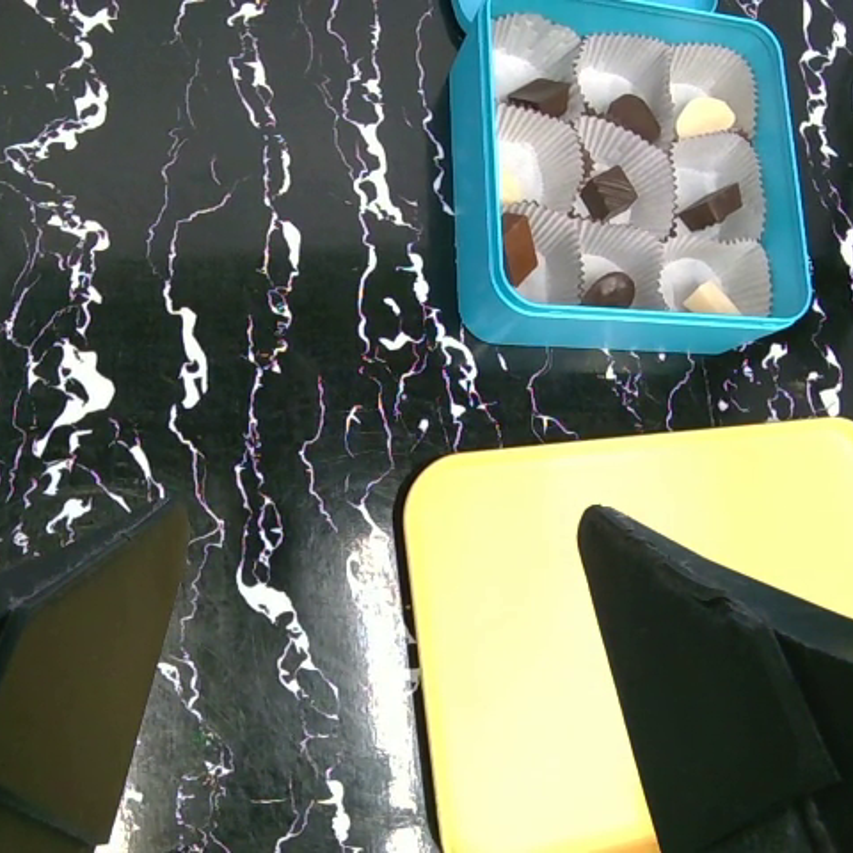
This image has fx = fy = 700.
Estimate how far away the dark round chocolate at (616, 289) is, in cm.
40.8
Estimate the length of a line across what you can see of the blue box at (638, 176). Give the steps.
Real size ≈ 19.5 cm
Edge pixels: (454, 176), (797, 176)
Size in the image = 797 − 454 = 343 px
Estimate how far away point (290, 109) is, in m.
0.386
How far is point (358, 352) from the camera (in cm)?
37.3
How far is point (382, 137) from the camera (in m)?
0.396
